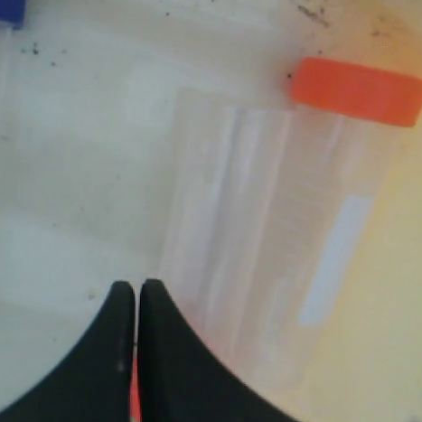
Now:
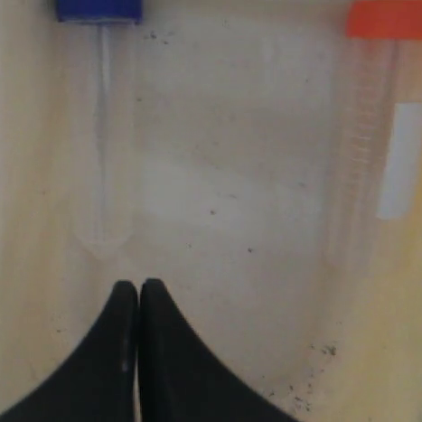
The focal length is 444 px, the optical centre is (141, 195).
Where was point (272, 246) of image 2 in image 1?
hidden
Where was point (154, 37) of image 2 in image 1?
[36, 55]
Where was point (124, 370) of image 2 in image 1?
on the gripper
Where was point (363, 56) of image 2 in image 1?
[302, 127]
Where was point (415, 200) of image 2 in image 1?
[342, 306]
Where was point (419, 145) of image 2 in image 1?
[355, 243]
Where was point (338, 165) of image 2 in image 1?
[258, 254]
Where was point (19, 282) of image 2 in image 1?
out of view
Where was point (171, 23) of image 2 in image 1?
[64, 39]
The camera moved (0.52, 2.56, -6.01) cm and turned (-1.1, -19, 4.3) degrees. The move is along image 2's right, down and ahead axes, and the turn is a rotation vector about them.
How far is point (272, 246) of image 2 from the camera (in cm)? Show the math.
Match in image 1: hidden, so can't triangulate
Estimated depth: about 21.2 cm
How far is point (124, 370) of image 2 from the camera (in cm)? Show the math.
Match in image 1: it moves with the camera, so can't triangulate
Estimated depth: about 7.6 cm
